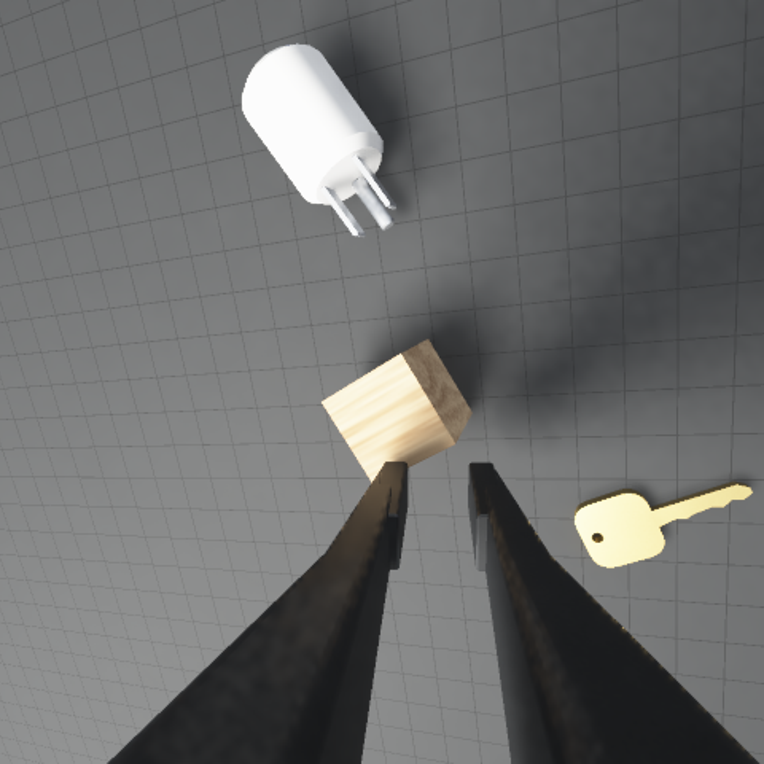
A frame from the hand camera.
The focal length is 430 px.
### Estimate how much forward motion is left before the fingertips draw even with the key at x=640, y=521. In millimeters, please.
Around 10 millimeters.

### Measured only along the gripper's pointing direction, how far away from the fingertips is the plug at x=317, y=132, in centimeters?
Around 0.7 centimeters.

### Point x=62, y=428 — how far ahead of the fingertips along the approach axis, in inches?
Around 2.8 inches.

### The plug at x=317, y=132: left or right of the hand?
Left.

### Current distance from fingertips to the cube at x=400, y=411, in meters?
Around 0.026 meters.

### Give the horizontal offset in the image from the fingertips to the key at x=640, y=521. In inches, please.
Right by 2.7 inches.

